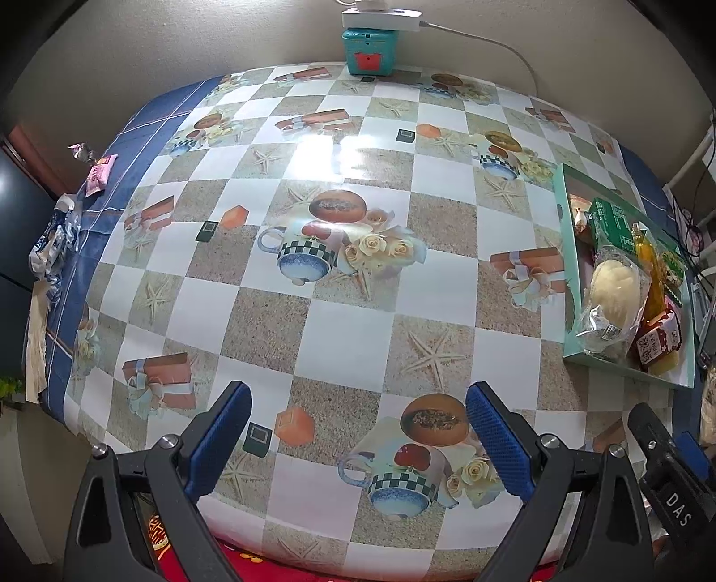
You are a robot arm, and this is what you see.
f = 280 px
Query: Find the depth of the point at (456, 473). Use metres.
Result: Somewhere near 0.171 metres.
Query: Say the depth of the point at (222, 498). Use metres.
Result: Roughly 0.165 metres from the viewpoint.
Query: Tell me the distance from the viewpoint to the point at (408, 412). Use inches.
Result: Roughly 7.5 inches from the viewpoint.
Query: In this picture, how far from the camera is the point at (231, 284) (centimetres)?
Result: Looks like 22.6 centimetres.
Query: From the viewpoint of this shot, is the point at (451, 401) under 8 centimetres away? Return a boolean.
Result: false
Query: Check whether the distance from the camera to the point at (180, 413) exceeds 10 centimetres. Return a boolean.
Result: true
